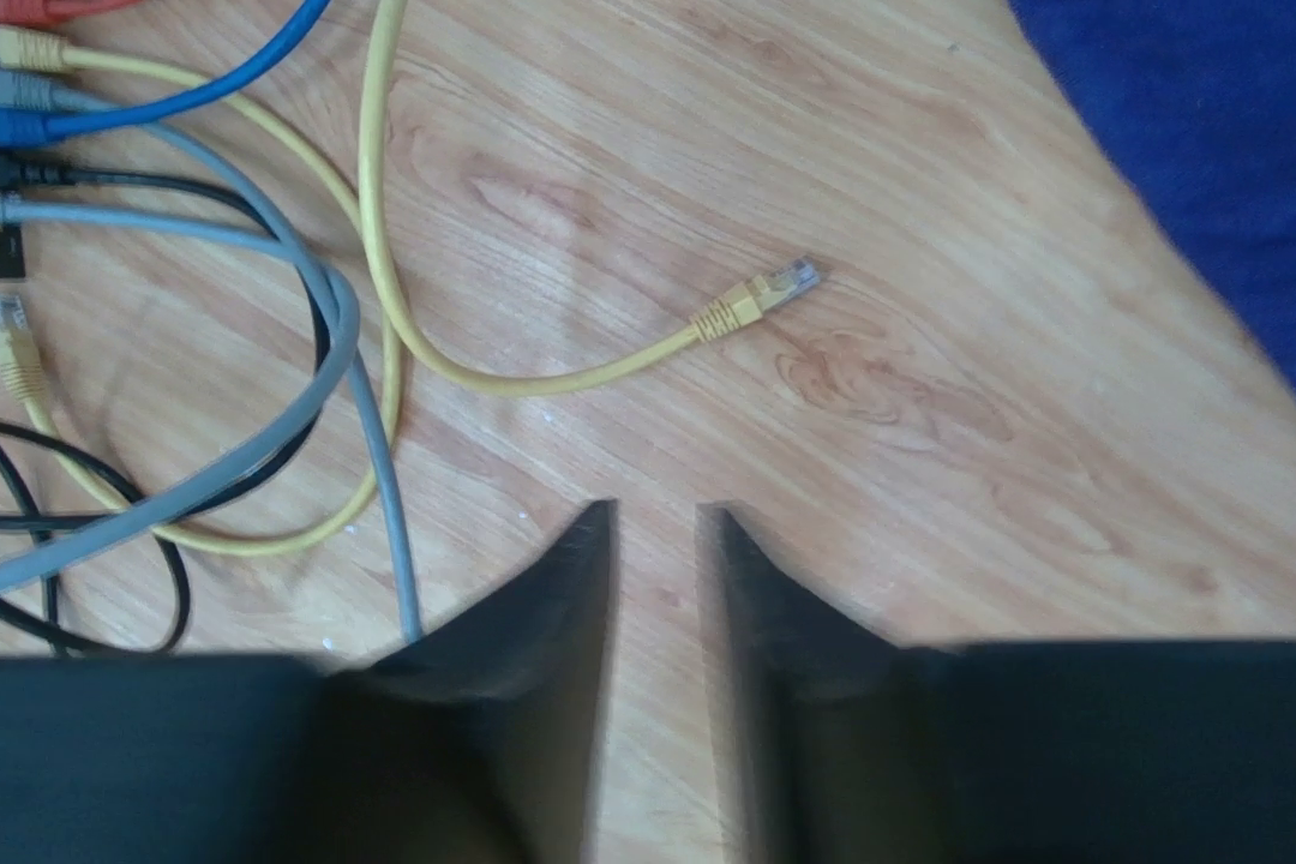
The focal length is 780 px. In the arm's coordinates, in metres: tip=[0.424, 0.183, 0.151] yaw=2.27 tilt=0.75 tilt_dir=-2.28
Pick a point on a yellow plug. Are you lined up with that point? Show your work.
Yellow plug: pixel (13, 346)
Spot straight below the gripper: (726, 427)
Offset right in the image ~ -0.288 m
Offset up in the image ~ 0.032 m
Image right, in the arm's axes = (cos(yaw), sin(yaw)) = (cos(2.27), sin(2.27)) = (-0.644, 0.765)
Image up, in the arm's axes = (-sin(yaw), cos(yaw)) = (-0.765, -0.644)
Move = offset right * image right + offset up * image up = -0.288 * (-0.644, 0.765) + 0.032 * (-0.765, -0.644) = (0.161, -0.241) m
Target = tip + move = (0.424, 0.183) + (0.161, -0.241) = (0.585, -0.058) m
Distance to move = sqrt(0.161**2 + (-0.241)**2) = 0.290 m
Lined up (within 0.02 m)? 0.290 >= 0.02, so no
